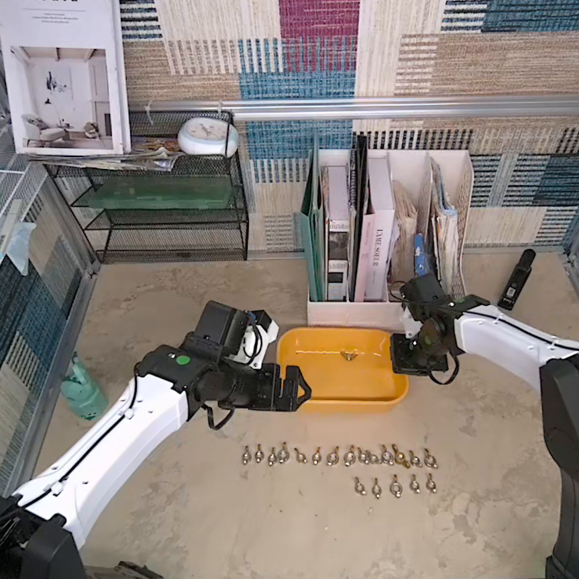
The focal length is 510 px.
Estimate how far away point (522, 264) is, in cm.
114.6
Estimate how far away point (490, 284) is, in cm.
116.9
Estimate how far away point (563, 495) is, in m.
0.612
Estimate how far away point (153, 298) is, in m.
1.163
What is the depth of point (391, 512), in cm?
85.7
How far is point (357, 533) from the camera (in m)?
0.841
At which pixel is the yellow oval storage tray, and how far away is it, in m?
(348, 363), 1.035 m
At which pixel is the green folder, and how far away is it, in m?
(312, 215), 0.865 m
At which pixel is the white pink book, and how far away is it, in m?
(375, 231), 0.968 m
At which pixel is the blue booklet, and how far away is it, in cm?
(419, 242), 101.4 cm
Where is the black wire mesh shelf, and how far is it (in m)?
(194, 208), 0.947 m
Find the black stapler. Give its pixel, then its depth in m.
(519, 278), 1.138 m
